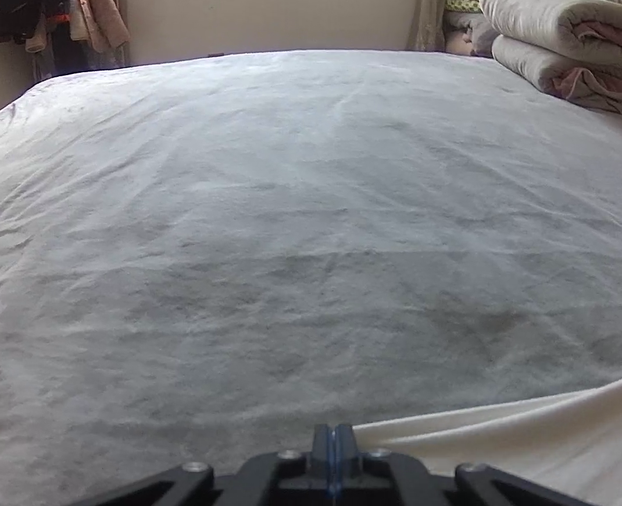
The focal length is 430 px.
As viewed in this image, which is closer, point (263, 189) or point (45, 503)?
point (45, 503)

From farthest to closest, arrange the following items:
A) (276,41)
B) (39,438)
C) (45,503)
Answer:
(276,41)
(39,438)
(45,503)

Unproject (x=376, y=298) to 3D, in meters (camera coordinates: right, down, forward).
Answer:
(0.037, 0.026, 0.245)

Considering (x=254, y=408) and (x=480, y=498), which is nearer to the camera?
(x=480, y=498)

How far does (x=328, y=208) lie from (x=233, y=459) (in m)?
0.217

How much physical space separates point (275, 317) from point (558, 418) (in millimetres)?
153

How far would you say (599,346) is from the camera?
0.208m

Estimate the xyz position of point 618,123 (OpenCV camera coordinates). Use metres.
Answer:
(0.608, -0.294, 0.692)

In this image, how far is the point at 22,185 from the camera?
453 millimetres

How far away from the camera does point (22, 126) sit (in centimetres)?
79.7

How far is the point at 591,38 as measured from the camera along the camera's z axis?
2.368ft

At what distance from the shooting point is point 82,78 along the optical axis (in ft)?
3.824

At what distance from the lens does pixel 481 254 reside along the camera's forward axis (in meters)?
0.284

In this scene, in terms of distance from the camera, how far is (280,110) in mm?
600

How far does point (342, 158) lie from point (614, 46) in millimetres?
801

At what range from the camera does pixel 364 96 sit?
0.674m

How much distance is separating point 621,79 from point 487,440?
1.013 m

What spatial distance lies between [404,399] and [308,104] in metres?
0.531

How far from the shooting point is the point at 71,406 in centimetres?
18.0

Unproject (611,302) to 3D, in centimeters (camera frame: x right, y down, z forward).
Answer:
(20.0, 2.4, 23.8)

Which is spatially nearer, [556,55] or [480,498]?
[480,498]

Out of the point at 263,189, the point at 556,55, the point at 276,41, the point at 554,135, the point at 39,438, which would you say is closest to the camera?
the point at 39,438

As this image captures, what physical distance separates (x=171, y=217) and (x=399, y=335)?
208 millimetres
